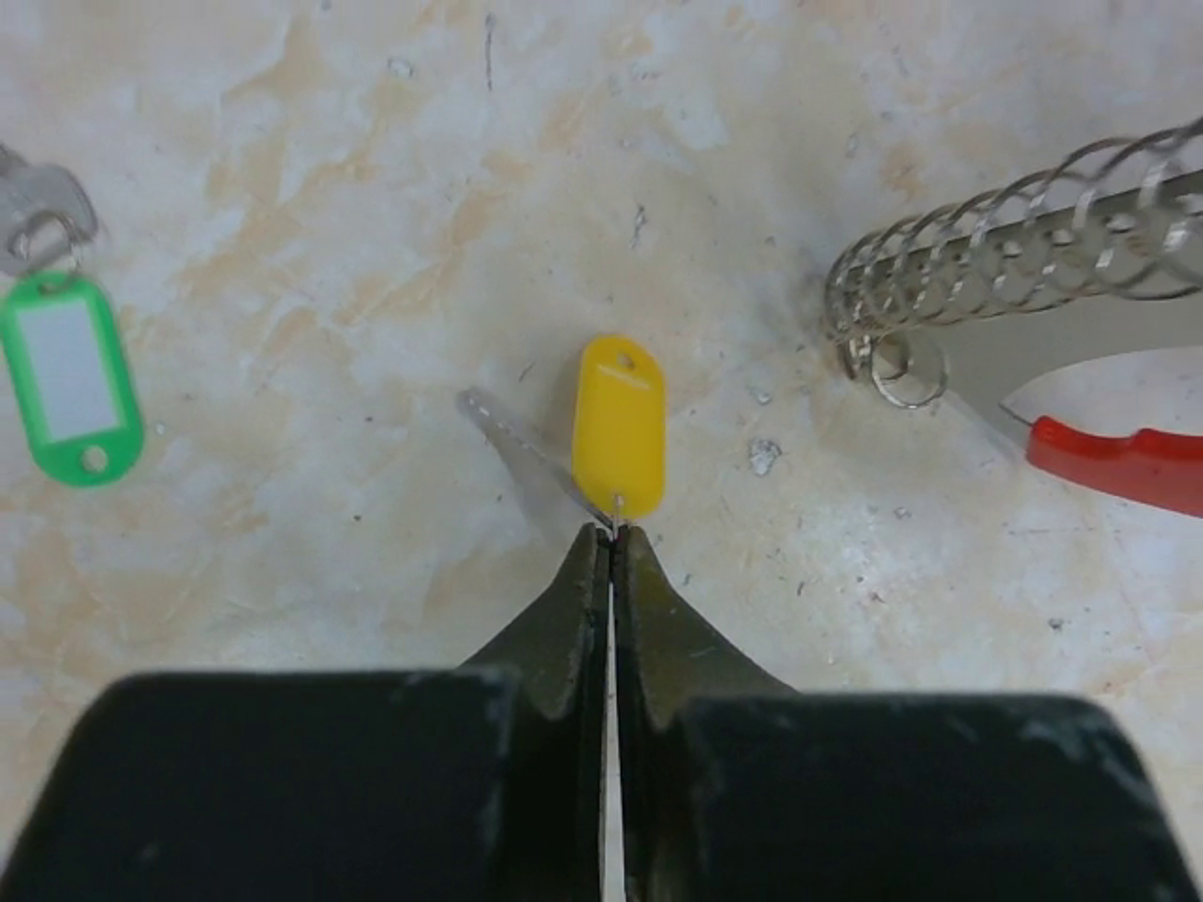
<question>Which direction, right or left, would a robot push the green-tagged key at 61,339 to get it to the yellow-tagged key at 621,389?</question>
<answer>right</answer>
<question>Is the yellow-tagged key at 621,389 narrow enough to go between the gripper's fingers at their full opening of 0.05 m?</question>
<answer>yep</answer>
